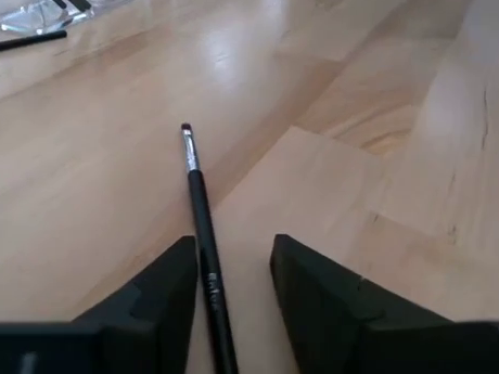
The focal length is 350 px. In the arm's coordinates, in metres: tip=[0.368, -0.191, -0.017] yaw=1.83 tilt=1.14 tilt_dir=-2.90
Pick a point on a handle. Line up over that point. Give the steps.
Handle: pixel (210, 287)
Where the gripper would land: (236, 262)
Gap right in the picture ~ -0.008 m
Gap up in the picture ~ -0.011 m
Picture right, in the arm's axes = (cos(yaw), sin(yaw)) = (cos(1.83), sin(1.83)) = (-0.256, 0.967)
Picture up, in the arm's axes = (-sin(yaw), cos(yaw)) = (-0.967, -0.256)
Move = gap right * picture right + gap up * picture up = -0.008 * (-0.256, 0.967) + (-0.011) * (-0.967, -0.256) = (0.013, -0.005) m
Goal = tip + move = (0.368, -0.191) + (0.013, -0.005) = (0.381, -0.196) m
Distance to move = sqrt(0.013**2 + (-0.005)**2) = 0.014 m
Already lined up (within 0.02 m)? 0.014 < 0.02, so yes
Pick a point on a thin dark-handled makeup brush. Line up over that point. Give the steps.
Thin dark-handled makeup brush: pixel (202, 213)
Where the gripper would land: (236, 262)
Gap right in the picture ~ -0.011 m
Gap up in the picture ~ 0.017 m
Picture right, in the arm's axes = (cos(yaw), sin(yaw)) = (cos(1.83), sin(1.83)) = (-0.256, 0.967)
Picture up, in the arm's axes = (-sin(yaw), cos(yaw)) = (-0.967, -0.256)
Move = gap right * picture right + gap up * picture up = -0.011 * (-0.256, 0.967) + 0.017 * (-0.967, -0.256) = (-0.014, -0.015) m
Goal = tip + move = (0.368, -0.191) + (-0.014, -0.015) = (0.354, -0.206) m
Distance to move = sqrt((-0.014)**2 + (-0.015)**2) = 0.021 m
Already lined up (within 0.02 m)? 0.021 >= 0.02, so no
